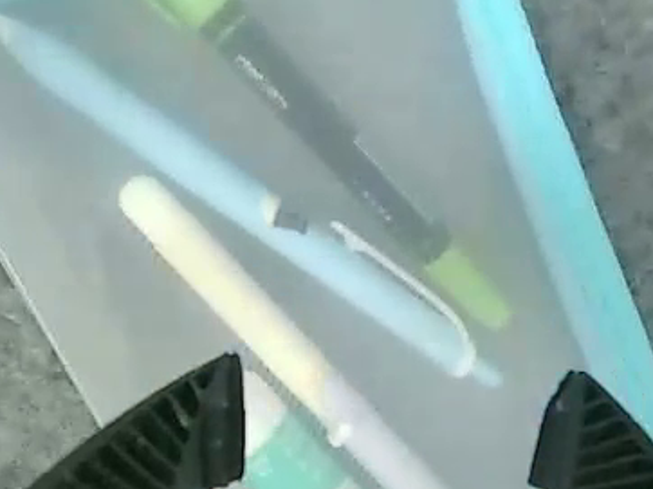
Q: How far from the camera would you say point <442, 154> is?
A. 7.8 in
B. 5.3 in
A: A. 7.8 in
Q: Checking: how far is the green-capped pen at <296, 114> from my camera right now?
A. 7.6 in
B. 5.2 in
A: A. 7.6 in
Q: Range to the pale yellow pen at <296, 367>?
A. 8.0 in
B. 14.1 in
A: A. 8.0 in
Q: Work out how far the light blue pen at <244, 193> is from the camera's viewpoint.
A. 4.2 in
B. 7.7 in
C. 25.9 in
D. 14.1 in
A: B. 7.7 in
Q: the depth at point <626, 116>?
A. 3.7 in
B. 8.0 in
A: B. 8.0 in
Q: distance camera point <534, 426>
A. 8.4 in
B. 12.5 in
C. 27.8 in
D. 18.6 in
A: A. 8.4 in
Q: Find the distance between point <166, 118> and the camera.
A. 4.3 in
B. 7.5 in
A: B. 7.5 in
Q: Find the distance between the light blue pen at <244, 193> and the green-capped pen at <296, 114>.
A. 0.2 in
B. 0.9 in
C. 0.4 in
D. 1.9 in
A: B. 0.9 in
